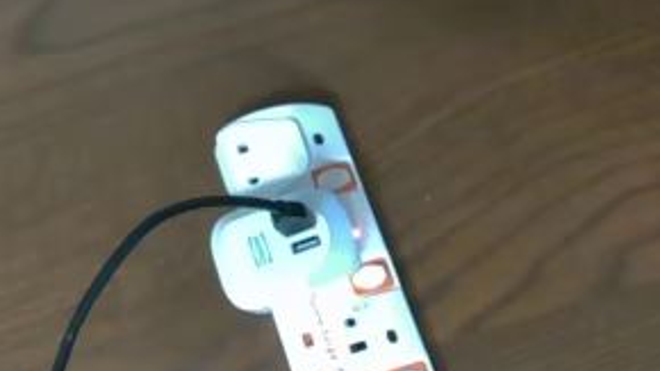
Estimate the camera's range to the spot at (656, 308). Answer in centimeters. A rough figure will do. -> 38cm
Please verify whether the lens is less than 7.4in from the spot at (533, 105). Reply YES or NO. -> NO
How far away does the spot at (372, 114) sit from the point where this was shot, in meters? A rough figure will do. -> 0.42m
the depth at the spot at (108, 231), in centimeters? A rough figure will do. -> 42cm
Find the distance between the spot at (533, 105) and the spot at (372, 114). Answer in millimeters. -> 83mm
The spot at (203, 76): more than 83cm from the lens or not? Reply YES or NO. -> NO
